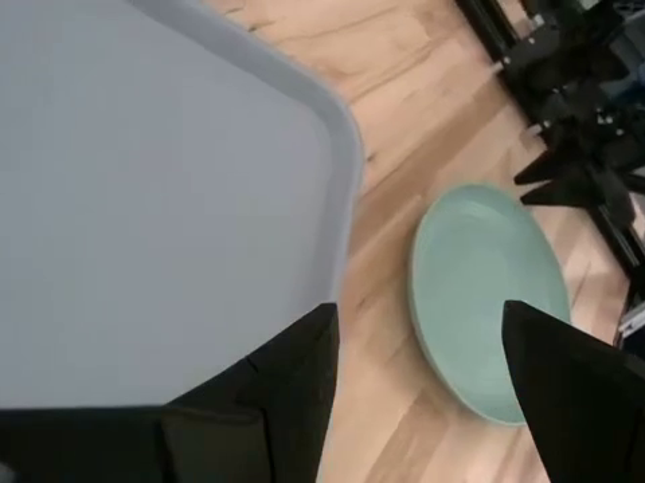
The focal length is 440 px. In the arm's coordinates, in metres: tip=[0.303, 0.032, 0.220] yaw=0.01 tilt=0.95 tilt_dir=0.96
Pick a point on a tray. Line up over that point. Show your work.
Tray: at (106, 201)
Spot straight below the gripper: (173, 378)
Gap right in the picture ≈ -0.058 m
Gap up in the picture ≈ 0.106 m
Picture right, in the arm's axes = (cos(yaw), sin(yaw)) = (cos(0.01), sin(0.01)) = (1.000, 0.010)
Picture up, in the arm's axes = (-sin(yaw), cos(yaw)) = (-0.010, 1.000)
Move = gap right * picture right + gap up * picture up = -0.058 * (1.000, 0.010) + 0.106 * (-0.010, 1.000) = (-0.059, 0.105) m
Target = tip + move = (0.303, 0.032) + (-0.059, 0.105) = (0.244, 0.137) m
Length of the move = sqrt((-0.059)^2 + 0.105^2) = 0.120 m
Lined up before the move (within 0.02 m)? 0.120 >= 0.02, so no
